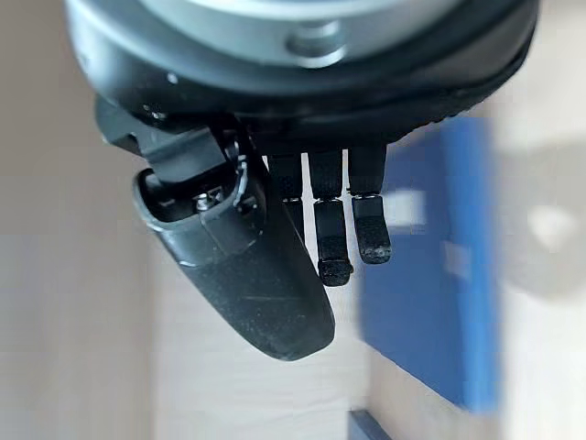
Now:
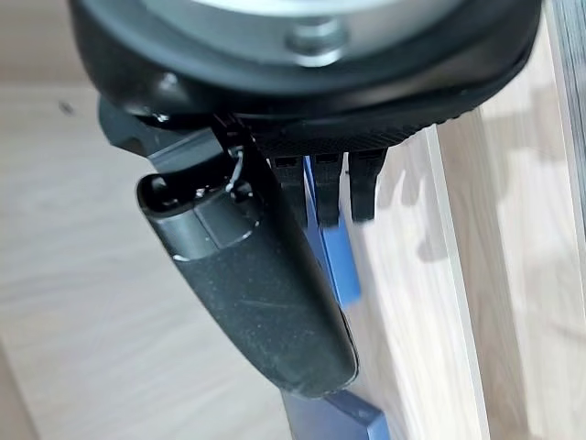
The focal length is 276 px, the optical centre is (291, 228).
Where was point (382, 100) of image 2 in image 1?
on the gripper
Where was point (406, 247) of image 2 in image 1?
[567, 390]
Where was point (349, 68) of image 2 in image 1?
on the gripper
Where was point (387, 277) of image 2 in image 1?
[528, 410]
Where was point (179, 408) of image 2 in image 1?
[255, 426]
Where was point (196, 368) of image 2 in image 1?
[279, 395]
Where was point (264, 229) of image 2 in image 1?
on the gripper
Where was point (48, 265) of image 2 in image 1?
hidden
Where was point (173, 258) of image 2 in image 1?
on the gripper
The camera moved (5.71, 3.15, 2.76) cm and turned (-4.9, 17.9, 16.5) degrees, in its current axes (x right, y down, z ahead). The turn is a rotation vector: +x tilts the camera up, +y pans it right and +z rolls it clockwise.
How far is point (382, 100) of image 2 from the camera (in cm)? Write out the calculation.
Same point in image 1: it moves with the camera, so can't triangulate
Depth by eye ≈ 5.0 cm
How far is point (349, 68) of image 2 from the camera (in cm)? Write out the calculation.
Same point in image 1: it moves with the camera, so can't triangulate
Depth by eye ≈ 4.5 cm
